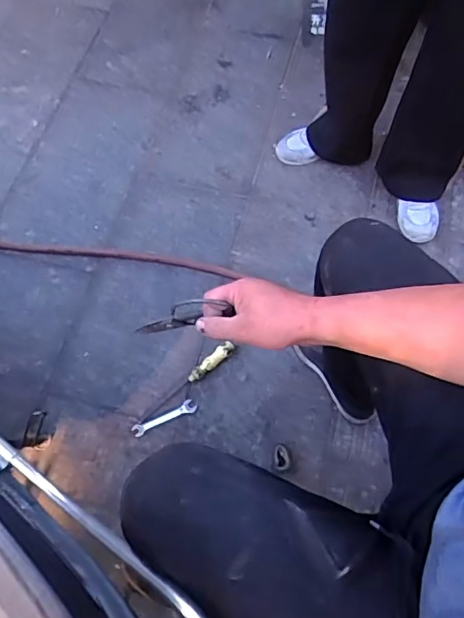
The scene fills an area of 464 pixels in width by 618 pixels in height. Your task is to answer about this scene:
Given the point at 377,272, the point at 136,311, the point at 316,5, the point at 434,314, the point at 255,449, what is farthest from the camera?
the point at 316,5

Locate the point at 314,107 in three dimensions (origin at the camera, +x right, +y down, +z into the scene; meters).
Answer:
(0.247, -0.601, 1.504)

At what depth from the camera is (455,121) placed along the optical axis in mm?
1020

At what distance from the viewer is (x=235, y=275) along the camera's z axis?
1.196 meters

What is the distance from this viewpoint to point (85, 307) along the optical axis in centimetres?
120.1

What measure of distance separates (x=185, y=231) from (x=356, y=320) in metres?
0.811

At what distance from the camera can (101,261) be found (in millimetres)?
1235

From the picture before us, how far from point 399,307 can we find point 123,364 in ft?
2.455

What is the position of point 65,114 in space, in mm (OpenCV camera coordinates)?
(-487, -568, 1488)

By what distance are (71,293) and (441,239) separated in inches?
36.62

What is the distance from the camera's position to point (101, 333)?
3.850 feet

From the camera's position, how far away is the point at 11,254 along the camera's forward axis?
125.3 cm

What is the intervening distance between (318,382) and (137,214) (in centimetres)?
62.8

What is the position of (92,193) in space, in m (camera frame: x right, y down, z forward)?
(-0.370, -0.307, 1.349)

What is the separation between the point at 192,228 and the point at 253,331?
2.524 ft

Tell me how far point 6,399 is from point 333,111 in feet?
3.463

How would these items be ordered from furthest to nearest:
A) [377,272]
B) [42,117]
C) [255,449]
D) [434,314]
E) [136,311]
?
1. [42,117]
2. [136,311]
3. [255,449]
4. [377,272]
5. [434,314]

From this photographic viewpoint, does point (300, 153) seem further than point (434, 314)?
Yes

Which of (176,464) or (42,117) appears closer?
(176,464)

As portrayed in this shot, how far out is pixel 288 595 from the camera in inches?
17.79

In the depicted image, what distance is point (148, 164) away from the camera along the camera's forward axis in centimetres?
139.6

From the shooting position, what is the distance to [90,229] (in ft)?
4.239

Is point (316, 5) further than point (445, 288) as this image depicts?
Yes
